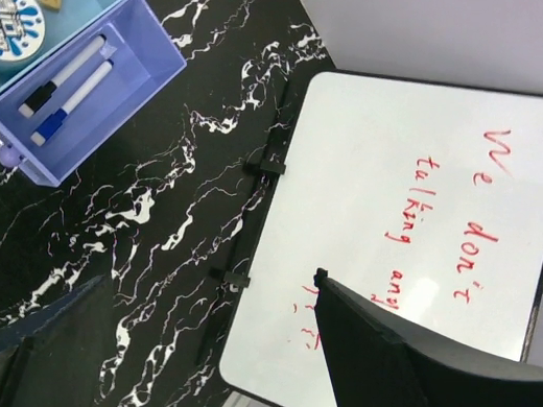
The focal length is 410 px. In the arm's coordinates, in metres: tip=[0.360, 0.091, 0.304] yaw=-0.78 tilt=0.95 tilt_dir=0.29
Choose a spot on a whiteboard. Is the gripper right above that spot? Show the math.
Whiteboard: at (350, 190)
Going straight down, the gripper lands at: (45, 235)
Error right in the picture ≈ 0.323 m
Error up in the picture ≈ 0.044 m
Picture right, in the arm's axes = (cos(yaw), sin(yaw)) = (cos(-0.78), sin(-0.78)) = (0.711, -0.703)
Picture up, in the arm's axes = (-sin(yaw), cos(yaw)) = (0.703, 0.711)
Move = error right × picture right + error up × picture up = 0.323 × (0.711, -0.703) + 0.044 × (0.703, 0.711) = (0.261, -0.196) m
Goal = tip + move = (0.360, 0.091) + (0.261, -0.196) = (0.621, -0.105) m
Length of the move = √(0.261² + (-0.196)²) = 0.326 m
Lined up (within 0.02 m)? 0.326 ≥ 0.02, so no
